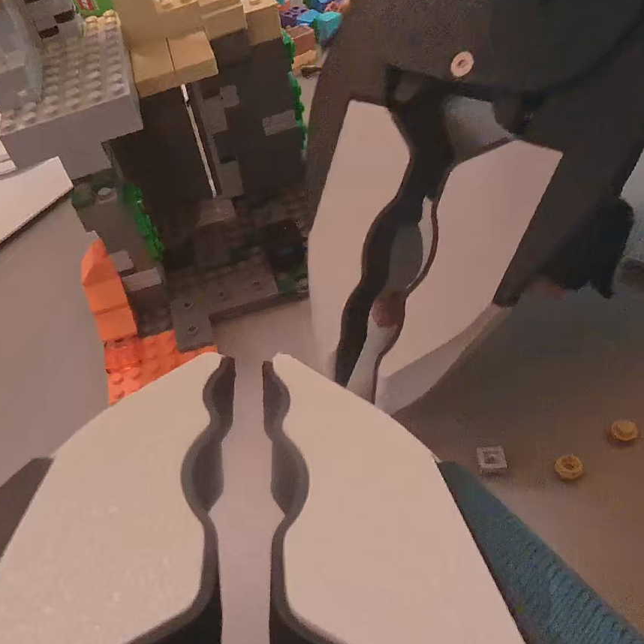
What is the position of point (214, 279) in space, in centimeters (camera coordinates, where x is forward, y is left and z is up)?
(28.3, 5.2, 1.7)

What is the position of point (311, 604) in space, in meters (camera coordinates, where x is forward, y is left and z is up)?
(0.068, 0.001, -0.034)

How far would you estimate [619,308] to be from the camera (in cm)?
24.9

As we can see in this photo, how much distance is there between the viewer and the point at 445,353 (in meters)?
0.188

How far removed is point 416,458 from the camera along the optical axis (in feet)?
0.316

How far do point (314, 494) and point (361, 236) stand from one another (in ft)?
0.406

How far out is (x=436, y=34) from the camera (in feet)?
0.591

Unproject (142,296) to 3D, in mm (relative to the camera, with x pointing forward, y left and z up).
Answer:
(269, 82, 9)

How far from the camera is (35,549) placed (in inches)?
2.79

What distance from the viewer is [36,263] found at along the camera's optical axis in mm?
319

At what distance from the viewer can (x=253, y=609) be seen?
17.8 cm

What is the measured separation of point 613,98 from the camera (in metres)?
0.163

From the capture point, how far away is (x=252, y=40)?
0.911ft
